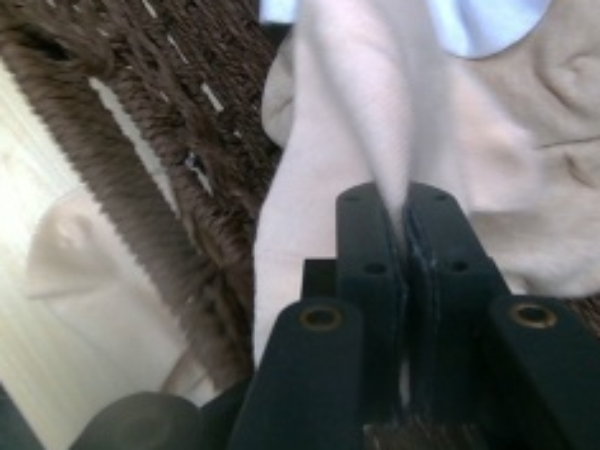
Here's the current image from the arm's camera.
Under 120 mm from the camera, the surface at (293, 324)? Yes
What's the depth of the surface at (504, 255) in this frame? ~187 mm
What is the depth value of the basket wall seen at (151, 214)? ~158 mm
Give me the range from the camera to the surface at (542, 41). ~193 mm
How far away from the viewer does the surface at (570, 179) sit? ~201 mm
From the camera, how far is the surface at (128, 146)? ~164 mm
